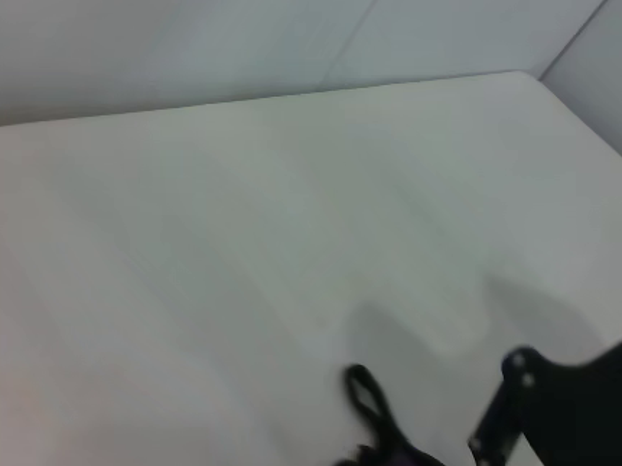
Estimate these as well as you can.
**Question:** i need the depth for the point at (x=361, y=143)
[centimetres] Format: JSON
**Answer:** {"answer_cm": 63}

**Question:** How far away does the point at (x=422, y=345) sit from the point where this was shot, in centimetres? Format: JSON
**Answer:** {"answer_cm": 50}

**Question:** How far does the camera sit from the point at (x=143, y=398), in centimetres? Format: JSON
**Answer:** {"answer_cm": 37}

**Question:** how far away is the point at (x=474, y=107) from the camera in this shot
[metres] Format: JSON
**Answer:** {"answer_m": 0.78}

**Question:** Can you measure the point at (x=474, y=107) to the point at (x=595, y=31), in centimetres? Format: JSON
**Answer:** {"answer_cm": 21}

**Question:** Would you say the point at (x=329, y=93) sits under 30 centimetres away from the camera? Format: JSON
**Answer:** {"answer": false}

